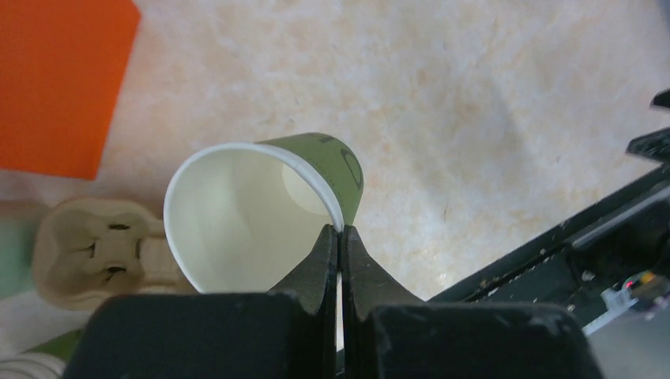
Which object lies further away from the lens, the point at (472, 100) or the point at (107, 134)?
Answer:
the point at (472, 100)
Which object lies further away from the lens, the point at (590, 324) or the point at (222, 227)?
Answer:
the point at (590, 324)
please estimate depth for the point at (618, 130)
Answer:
~52.1 cm
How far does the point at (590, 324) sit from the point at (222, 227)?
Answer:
~55.8 cm
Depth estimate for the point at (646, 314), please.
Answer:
~50.8 cm
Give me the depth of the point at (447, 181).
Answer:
~47.0 cm
